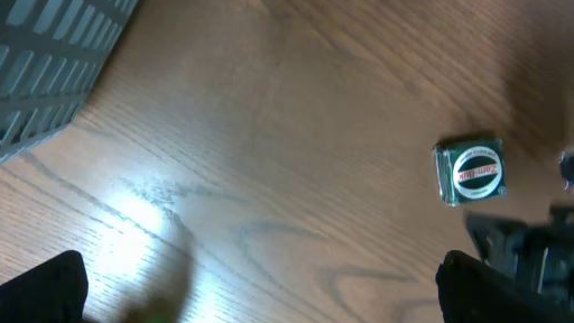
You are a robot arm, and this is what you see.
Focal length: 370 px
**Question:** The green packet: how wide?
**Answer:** roughly 66 mm

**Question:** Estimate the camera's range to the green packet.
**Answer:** roughly 379 mm

